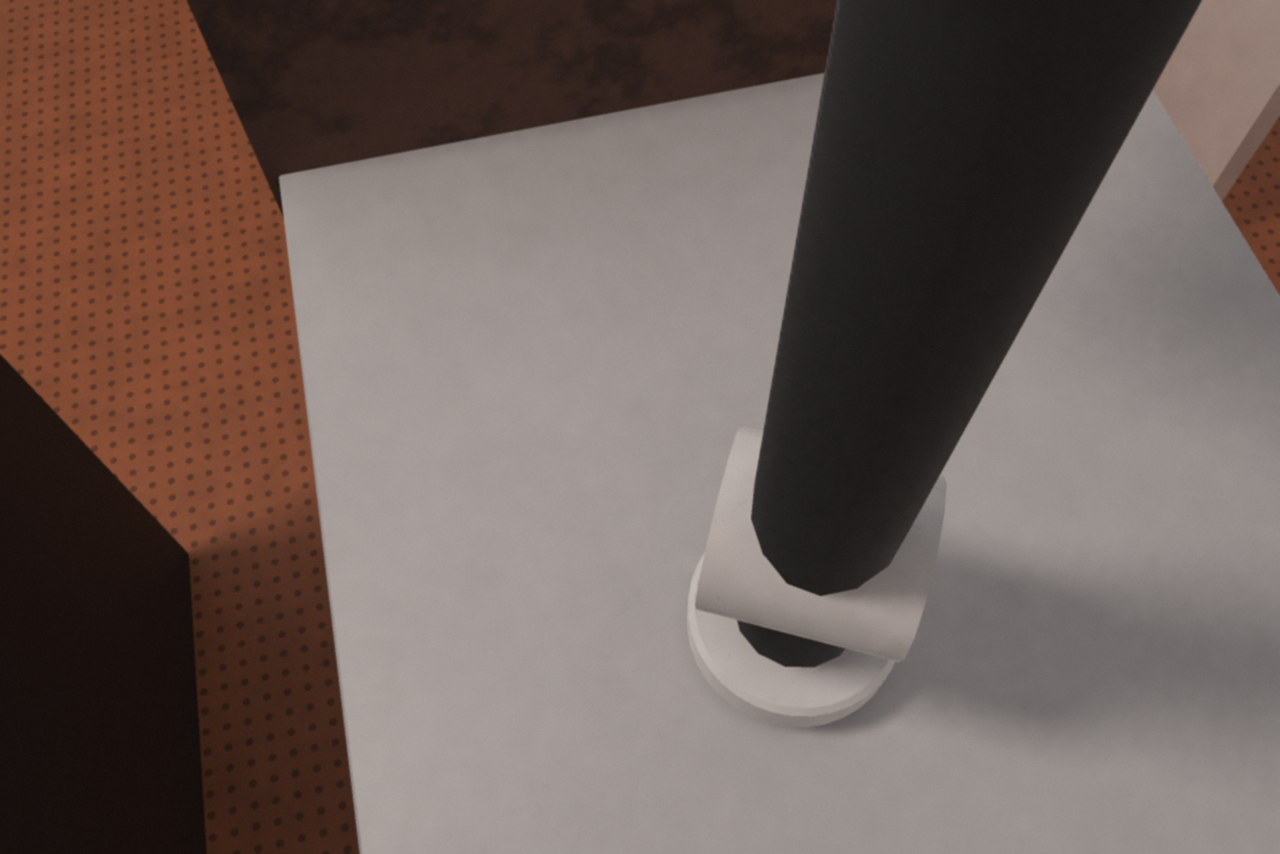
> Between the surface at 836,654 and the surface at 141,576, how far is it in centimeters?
approximately 91.3 cm
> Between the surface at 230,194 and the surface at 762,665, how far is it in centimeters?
approximately 137.9 cm
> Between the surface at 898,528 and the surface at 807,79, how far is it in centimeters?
approximately 57.1 cm
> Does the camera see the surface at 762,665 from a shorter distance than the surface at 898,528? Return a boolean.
false
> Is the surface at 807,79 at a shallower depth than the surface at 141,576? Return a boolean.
true
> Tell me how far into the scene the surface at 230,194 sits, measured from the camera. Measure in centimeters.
approximately 176.6 cm
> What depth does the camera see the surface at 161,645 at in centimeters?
approximately 131.0 cm
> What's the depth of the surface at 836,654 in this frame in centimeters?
approximately 68.4 cm
